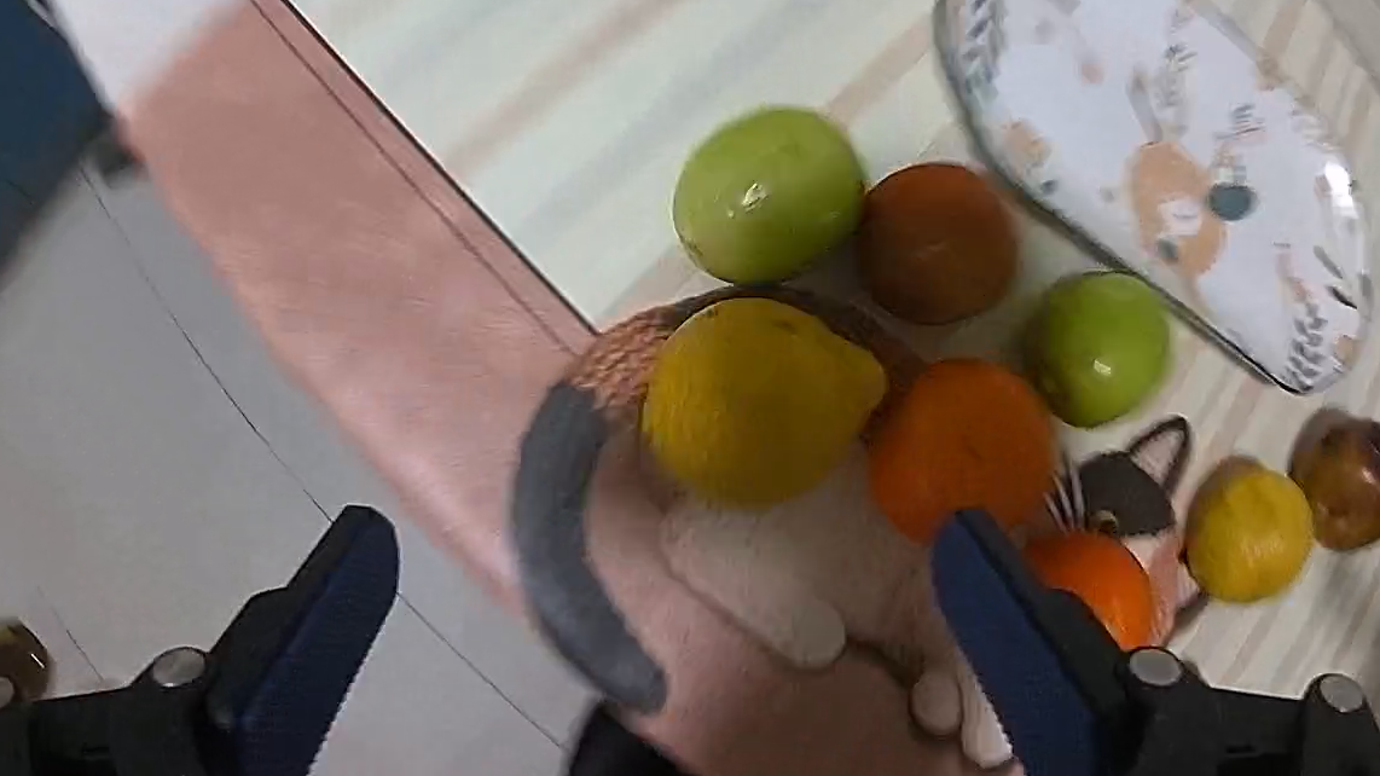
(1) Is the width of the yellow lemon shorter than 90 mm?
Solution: yes
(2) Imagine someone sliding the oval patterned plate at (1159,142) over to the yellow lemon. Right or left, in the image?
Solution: left
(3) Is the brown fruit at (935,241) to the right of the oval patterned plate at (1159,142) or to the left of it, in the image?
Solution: left
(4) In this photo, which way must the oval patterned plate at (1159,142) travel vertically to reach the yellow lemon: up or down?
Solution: down
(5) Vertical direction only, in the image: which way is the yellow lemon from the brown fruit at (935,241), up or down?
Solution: down
